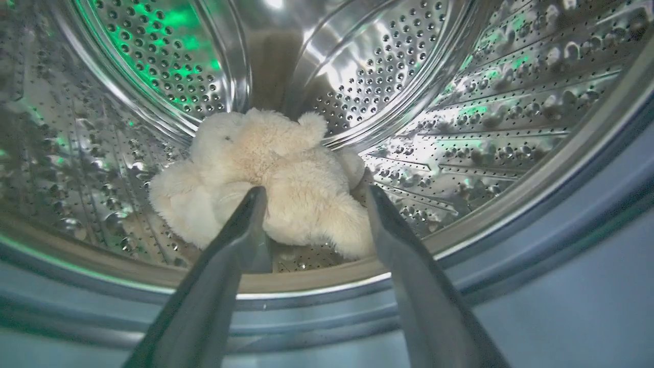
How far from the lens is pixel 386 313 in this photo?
0.479 feet

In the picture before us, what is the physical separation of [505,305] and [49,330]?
21.0 cm

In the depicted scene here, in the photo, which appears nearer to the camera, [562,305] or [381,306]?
[562,305]

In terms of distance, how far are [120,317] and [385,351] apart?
0.460ft

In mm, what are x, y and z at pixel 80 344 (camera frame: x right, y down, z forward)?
(-109, 76, 106)

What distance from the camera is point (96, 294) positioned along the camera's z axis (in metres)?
0.122

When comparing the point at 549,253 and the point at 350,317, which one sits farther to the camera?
the point at 350,317

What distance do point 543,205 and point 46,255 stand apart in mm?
251

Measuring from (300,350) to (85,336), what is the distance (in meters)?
0.105

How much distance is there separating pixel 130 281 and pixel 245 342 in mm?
73

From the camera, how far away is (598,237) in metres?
0.106

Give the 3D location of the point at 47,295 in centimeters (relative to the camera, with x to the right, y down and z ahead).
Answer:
(-12.6, 5.4, 10.7)

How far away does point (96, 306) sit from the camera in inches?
4.72

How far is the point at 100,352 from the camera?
0.109 metres

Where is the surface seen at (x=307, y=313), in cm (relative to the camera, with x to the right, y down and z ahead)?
(-1.0, 8.5, 15.4)

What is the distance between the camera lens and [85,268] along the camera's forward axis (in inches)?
4.93

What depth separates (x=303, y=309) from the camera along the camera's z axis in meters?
0.156

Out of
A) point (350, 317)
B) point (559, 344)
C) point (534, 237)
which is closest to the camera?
point (559, 344)

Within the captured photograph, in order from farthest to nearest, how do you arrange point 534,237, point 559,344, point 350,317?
point 350,317, point 534,237, point 559,344

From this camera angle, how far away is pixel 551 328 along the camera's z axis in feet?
0.341

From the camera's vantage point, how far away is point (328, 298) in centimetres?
15.8

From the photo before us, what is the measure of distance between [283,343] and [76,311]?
0.343 ft

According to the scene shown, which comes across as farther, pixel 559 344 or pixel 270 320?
pixel 270 320
